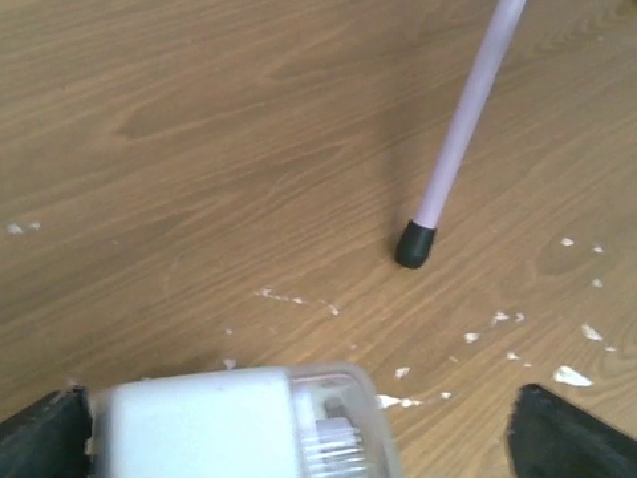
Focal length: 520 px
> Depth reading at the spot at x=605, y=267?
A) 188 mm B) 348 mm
B
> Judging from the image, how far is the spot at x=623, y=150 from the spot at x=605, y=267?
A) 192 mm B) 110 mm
B
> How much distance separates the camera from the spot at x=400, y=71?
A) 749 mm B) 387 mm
B
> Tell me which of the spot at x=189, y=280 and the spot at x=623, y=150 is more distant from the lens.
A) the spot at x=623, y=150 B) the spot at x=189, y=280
A
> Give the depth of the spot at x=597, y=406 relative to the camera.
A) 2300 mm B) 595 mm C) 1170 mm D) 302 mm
D
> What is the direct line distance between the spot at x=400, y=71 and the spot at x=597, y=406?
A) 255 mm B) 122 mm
A
